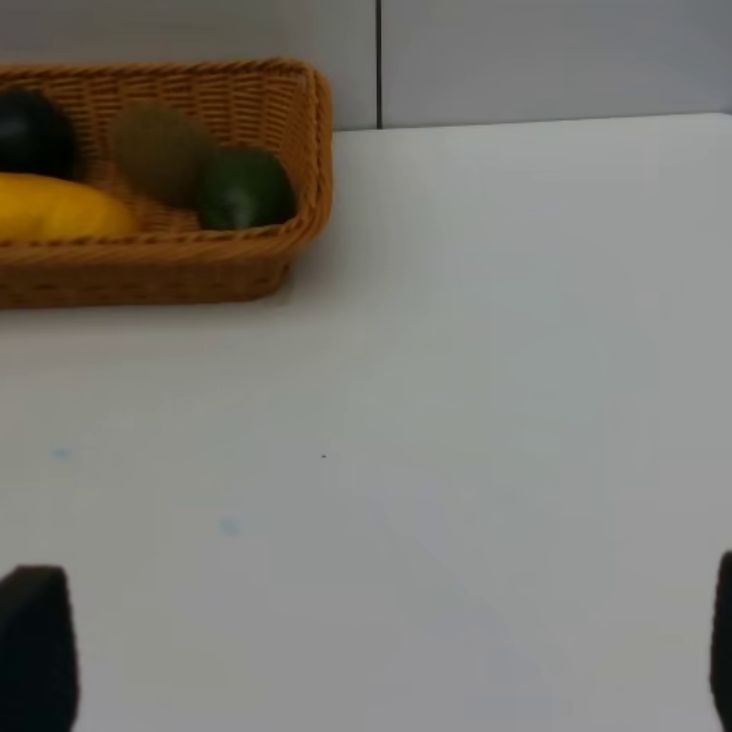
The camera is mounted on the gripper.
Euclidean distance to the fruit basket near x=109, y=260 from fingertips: 14.6 inches.
